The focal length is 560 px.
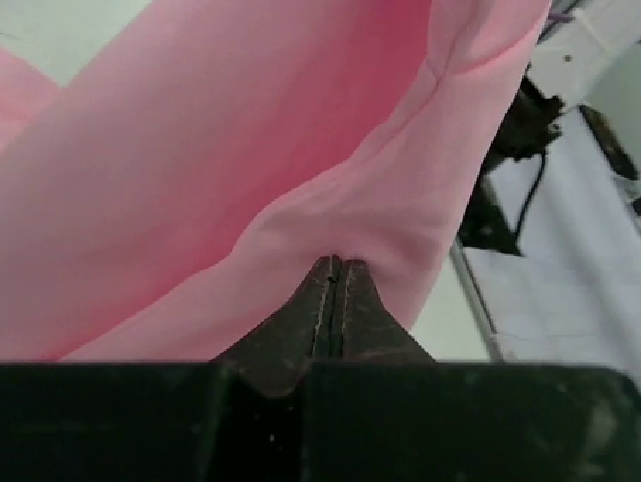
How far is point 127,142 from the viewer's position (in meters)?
0.158

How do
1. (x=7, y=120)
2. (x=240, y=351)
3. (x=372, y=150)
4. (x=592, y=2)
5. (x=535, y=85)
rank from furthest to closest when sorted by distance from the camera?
(x=535, y=85)
(x=592, y=2)
(x=7, y=120)
(x=372, y=150)
(x=240, y=351)

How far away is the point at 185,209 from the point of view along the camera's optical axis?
0.172 metres

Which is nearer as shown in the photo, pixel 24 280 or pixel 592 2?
pixel 24 280

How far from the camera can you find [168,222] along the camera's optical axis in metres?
0.174

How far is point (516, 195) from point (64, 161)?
0.607 metres

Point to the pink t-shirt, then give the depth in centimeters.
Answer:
(276,119), 16.0 centimeters

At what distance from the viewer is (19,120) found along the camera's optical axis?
1.159ft

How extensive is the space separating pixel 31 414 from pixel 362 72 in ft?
0.449

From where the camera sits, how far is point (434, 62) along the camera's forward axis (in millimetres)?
116

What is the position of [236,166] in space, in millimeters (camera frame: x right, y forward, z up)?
(-25, 167, 22)

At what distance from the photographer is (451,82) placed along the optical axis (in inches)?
4.62

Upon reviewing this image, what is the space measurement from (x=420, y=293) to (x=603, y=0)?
40.5 cm

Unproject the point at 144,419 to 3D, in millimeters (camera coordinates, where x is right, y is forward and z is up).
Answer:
(-10, 34, -10)

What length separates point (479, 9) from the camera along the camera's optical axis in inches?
4.18

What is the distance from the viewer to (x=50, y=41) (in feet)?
1.314

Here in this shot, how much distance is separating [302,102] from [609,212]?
0.807 meters

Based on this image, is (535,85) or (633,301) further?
(633,301)
